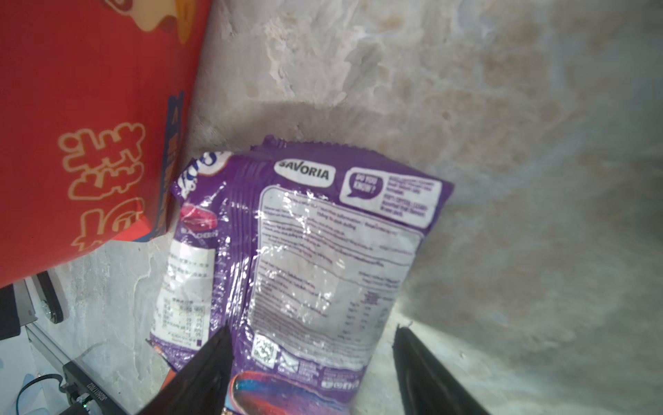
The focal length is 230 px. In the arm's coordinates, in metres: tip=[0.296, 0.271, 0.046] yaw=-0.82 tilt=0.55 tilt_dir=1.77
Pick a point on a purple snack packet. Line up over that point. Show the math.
Purple snack packet: at (298, 215)
Where the gripper would land: (339, 299)
Error right in the image ≈ -0.005 m
Error up in the image ≈ 0.049 m
Image right, in the arm's axes = (cos(yaw), sin(yaw)) = (cos(-0.82), sin(-0.82)) = (0.682, -0.731)
Image up, in the arm's axes = (-sin(yaw), cos(yaw)) = (0.731, 0.682)
Move = error right * image right + error up * image up = -0.005 * (0.682, -0.731) + 0.049 * (0.731, 0.682) = (0.032, 0.037) m
New position = tip + move = (0.296, 0.271) + (0.032, 0.037) = (0.328, 0.308) m
Length of the move = sqrt(0.032^2 + 0.037^2) = 0.049 m
Lined up before the move (within 0.02 m)? 0.049 >= 0.02, so no
